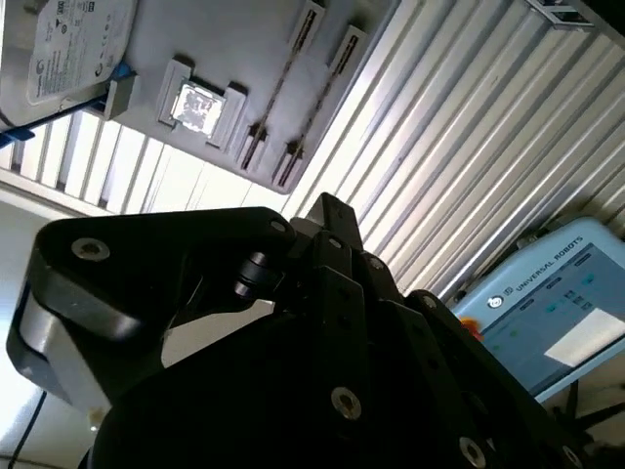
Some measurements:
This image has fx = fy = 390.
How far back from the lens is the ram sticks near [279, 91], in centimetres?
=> Approx. 32.4 cm
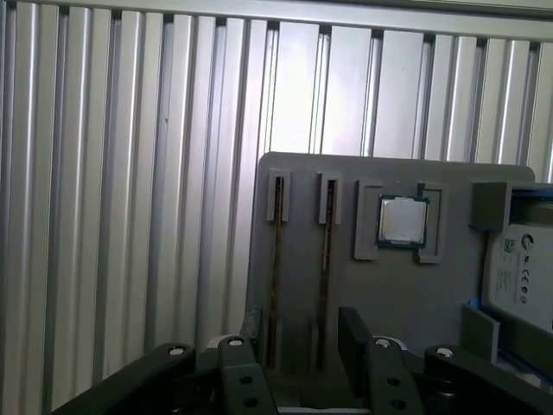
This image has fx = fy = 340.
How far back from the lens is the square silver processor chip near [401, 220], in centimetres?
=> Approx. 24.1 cm
